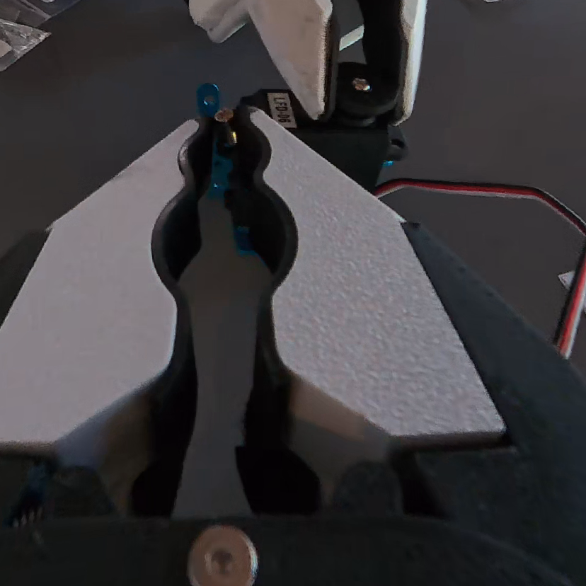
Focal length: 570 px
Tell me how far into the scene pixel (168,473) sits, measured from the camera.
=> Pixel (168,473) sits about 16.4 cm away.
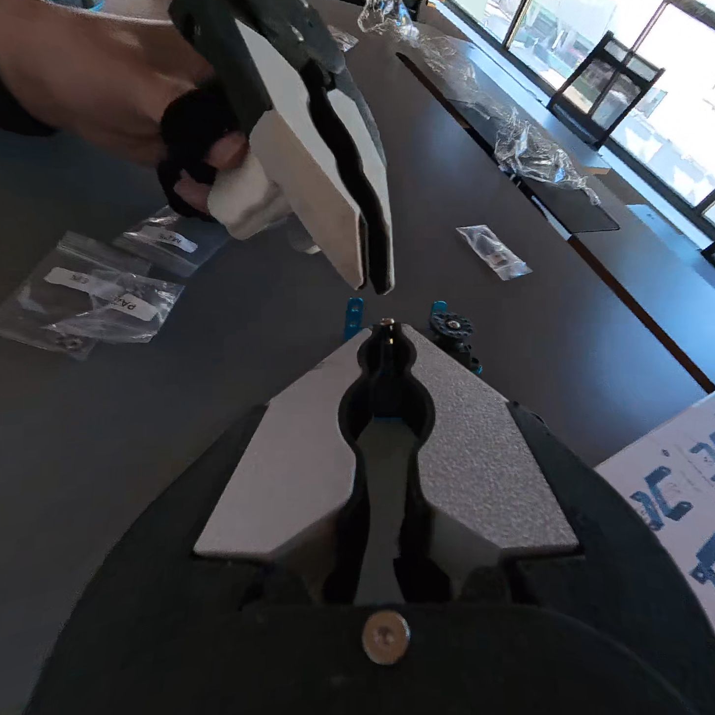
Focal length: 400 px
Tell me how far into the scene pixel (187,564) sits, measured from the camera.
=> Pixel (187,564) sits about 6.5 cm away.
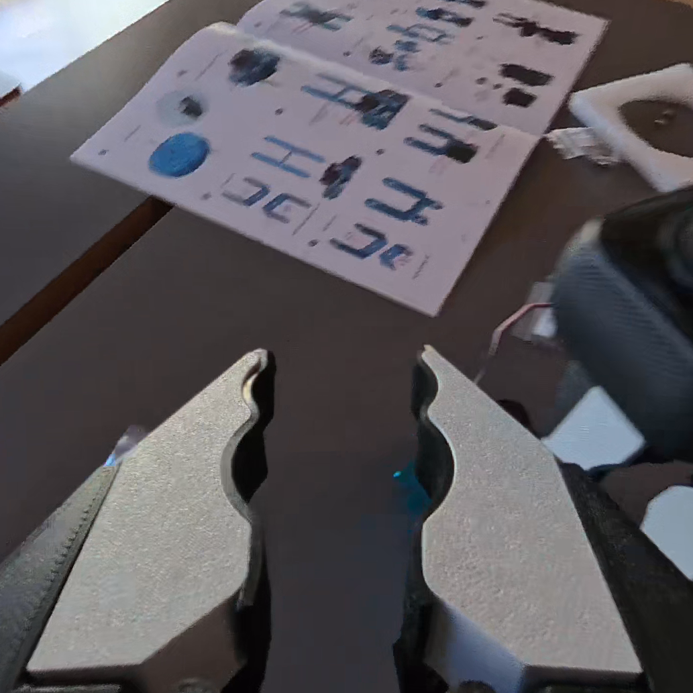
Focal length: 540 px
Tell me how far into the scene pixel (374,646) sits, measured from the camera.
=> Pixel (374,646) sits about 22.1 cm away.
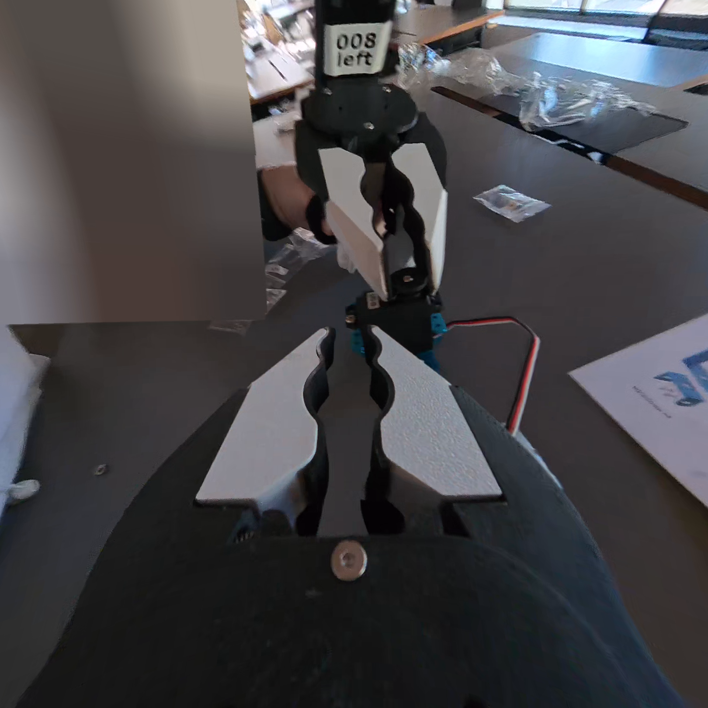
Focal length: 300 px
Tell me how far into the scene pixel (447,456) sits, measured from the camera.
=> Pixel (447,456) sits about 7.2 cm away.
